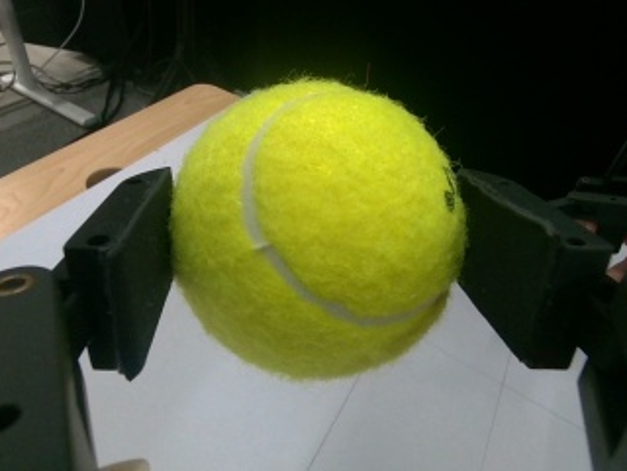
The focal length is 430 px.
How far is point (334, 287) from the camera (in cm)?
6.7
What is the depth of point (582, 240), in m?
0.071
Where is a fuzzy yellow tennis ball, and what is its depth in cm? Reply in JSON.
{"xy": [318, 210], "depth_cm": 6.6}
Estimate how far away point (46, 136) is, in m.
1.584
